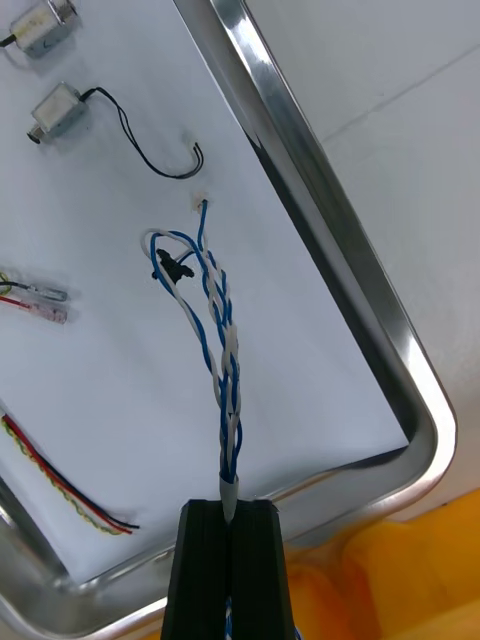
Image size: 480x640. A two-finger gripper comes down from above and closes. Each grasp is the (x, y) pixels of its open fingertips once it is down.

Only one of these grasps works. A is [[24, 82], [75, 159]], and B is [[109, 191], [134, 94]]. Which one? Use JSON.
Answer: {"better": "A", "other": "misses"}

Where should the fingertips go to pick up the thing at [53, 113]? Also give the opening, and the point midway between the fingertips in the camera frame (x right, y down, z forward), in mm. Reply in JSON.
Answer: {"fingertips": [[30, 84], [81, 150]], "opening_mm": 34, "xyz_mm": [-78, -90, 174]}

